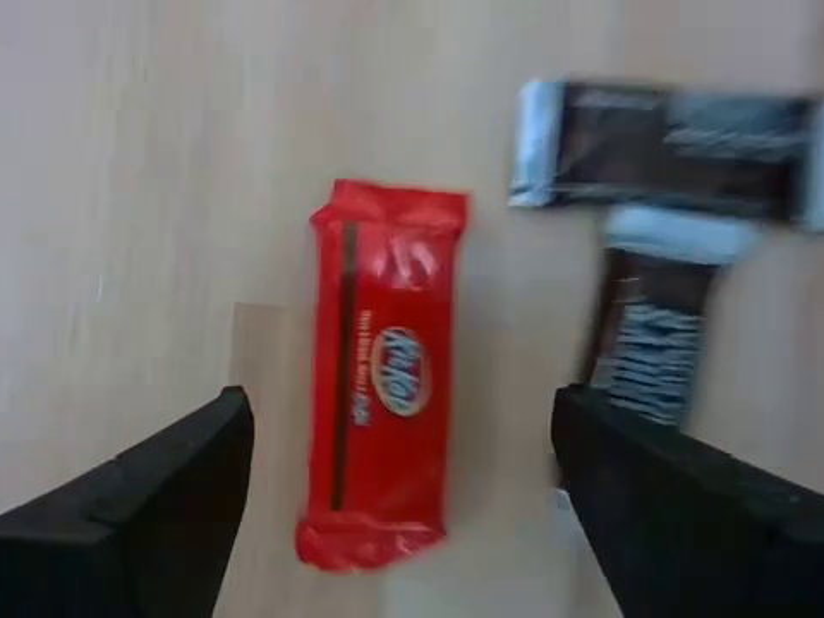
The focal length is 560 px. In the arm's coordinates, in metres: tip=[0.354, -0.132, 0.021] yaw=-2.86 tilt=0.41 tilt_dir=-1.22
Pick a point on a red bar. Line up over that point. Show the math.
Red bar: at (381, 395)
Going straight down, the gripper lands at: (401, 401)
Offset right in the picture ≈ -0.005 m
Offset up in the picture ≈ 0.001 m
Picture right, in the arm's axes = (cos(yaw), sin(yaw)) = (cos(-2.86), sin(-2.86)) = (-0.961, -0.278)
Picture up, in the arm's axes = (-sin(yaw), cos(yaw)) = (0.278, -0.961)
Move = offset right × picture right + offset up × picture up = -0.005 × (-0.961, -0.278) + 0.001 × (0.278, -0.961) = (0.005, 0.000) m
Target = tip + move = (0.354, -0.132) + (0.005, 0.000) = (0.359, -0.132) m
Distance to move = √(0.005² + 0.000²) = 0.005 m
Lined up already (within 0.02 m)? 0.005 < 0.02, so yes
